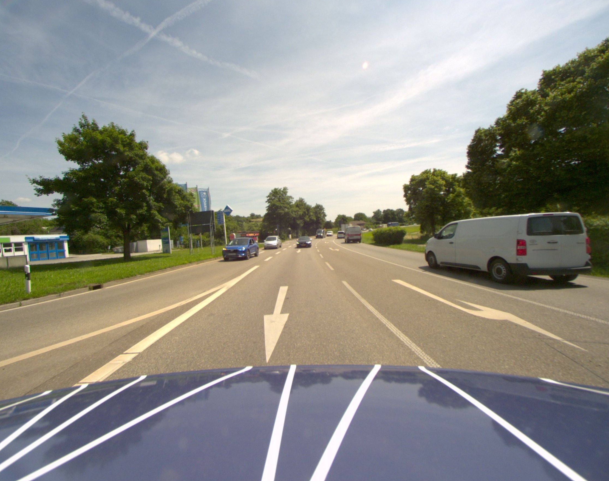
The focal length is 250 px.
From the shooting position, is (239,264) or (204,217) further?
(204,217)

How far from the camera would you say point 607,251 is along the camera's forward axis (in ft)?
18.4

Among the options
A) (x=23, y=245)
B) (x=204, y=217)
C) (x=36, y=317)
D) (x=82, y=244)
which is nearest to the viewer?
(x=36, y=317)

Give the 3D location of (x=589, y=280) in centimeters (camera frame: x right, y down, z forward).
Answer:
(606, 86, 560)

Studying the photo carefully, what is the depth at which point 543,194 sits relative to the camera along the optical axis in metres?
11.9

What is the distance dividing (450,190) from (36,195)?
40309mm

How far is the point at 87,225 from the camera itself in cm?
1926

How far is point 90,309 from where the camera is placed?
684 cm

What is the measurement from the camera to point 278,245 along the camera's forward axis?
31970mm

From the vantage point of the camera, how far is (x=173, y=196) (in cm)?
2235

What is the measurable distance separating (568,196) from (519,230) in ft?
25.7

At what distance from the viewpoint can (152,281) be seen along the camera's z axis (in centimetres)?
1117

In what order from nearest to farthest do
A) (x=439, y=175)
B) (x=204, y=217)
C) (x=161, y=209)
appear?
(x=161, y=209), (x=204, y=217), (x=439, y=175)

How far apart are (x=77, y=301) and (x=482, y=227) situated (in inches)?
517

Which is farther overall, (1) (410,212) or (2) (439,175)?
(1) (410,212)

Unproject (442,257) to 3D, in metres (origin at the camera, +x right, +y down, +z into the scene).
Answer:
(5.18, 0.66, 9.67)

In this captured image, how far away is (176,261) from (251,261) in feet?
17.2

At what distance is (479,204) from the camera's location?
602 inches

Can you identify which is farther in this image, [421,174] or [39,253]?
[39,253]

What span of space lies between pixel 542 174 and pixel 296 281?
39.0ft

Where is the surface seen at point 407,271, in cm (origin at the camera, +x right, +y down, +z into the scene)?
(426, 129, 1068)

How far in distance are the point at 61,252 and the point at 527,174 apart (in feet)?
192

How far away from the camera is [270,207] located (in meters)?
66.5
